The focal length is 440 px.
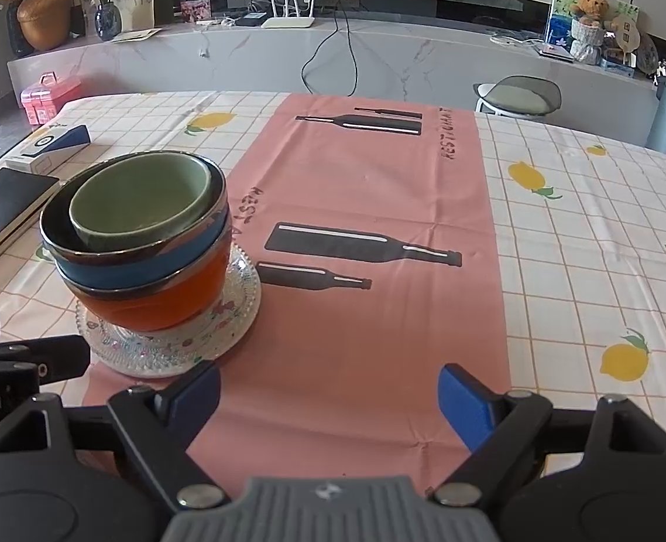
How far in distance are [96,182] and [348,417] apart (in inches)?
9.27

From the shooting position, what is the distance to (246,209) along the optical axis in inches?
17.05

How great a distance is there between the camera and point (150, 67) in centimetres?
165.5

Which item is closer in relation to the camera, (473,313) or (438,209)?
(473,313)

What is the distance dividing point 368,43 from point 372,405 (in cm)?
148.6

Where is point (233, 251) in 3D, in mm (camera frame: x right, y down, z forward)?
(-83, -17, 363)

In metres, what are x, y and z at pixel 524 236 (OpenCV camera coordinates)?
(0.189, -0.034, 0.406)

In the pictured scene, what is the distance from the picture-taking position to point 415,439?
25.8 centimetres

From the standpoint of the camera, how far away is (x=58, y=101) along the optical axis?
160.0cm

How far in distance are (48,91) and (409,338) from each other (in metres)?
2.01

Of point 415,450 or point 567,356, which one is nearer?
point 415,450

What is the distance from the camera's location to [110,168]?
0.928 feet

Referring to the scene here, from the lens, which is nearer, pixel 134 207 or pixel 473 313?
pixel 134 207

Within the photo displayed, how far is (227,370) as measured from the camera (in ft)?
0.96

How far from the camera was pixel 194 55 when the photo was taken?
5.230 feet

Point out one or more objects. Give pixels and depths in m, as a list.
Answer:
- plate (174, 345): 0.293 m
- green bowl (142, 207): 0.295 m

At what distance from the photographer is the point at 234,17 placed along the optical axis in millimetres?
1644

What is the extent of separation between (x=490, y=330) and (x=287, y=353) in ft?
0.51
